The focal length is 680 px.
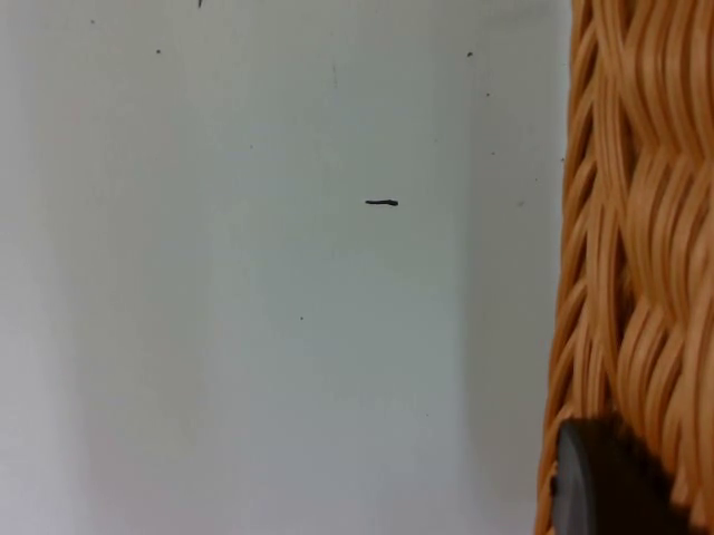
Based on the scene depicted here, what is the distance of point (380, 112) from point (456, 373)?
116 millimetres

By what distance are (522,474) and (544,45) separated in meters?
0.192

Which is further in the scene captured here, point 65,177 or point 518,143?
point 518,143

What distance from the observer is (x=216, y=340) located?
255mm

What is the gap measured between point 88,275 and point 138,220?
0.025 metres

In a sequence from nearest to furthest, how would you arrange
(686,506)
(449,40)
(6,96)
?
(686,506)
(6,96)
(449,40)

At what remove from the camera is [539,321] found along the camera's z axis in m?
0.313

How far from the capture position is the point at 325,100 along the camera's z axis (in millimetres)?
262

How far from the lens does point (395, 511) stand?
29.5 cm

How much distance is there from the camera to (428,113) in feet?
0.910

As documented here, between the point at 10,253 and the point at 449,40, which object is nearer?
the point at 10,253

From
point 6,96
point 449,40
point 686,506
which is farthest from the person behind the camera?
point 449,40

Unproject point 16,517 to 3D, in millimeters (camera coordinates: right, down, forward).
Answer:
(-117, 81, 235)

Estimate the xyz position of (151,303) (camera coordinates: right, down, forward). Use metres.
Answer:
(-0.075, 0.008, 0.244)

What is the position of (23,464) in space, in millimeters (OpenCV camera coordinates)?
(-114, 62, 234)

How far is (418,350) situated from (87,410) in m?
0.131

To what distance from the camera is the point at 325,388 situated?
0.903 feet

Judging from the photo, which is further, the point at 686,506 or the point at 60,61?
the point at 60,61

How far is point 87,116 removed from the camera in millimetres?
230

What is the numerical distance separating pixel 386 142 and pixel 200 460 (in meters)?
0.143

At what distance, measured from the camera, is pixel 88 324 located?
0.776 ft

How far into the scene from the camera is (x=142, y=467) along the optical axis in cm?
25.0

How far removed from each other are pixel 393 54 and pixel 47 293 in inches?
6.11
